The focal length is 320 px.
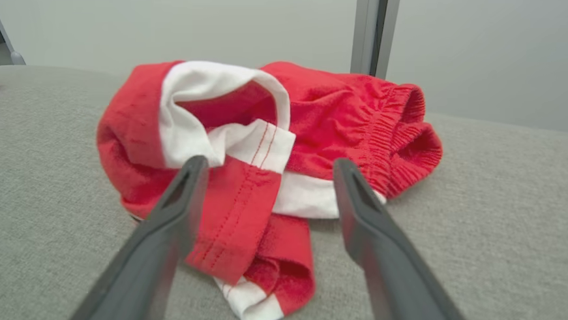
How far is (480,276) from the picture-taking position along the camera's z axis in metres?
0.153

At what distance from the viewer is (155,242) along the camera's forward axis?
0.073 meters

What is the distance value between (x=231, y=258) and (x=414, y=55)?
0.503 m

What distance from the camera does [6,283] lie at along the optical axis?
0.497ft

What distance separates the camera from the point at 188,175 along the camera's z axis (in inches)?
3.69

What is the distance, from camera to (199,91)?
118 millimetres

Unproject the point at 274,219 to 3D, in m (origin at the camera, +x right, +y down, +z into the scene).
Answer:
(-0.005, 0.029, 0.157)

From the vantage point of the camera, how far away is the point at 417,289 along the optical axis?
0.065 metres

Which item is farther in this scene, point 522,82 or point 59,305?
point 522,82

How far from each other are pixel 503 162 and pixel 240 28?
50.2 cm

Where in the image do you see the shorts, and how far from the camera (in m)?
[276,140], 0.161 m

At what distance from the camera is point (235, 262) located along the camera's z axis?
131 mm

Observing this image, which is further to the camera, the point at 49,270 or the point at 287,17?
the point at 287,17

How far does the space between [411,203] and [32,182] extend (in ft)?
0.820

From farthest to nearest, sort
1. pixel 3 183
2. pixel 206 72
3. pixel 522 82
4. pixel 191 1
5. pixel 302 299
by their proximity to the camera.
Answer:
pixel 191 1 > pixel 522 82 > pixel 3 183 > pixel 302 299 > pixel 206 72

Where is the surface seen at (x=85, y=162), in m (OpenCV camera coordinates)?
(-0.146, 0.002, 0.228)

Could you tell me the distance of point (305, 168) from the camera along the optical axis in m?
0.168

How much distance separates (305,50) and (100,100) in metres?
0.369
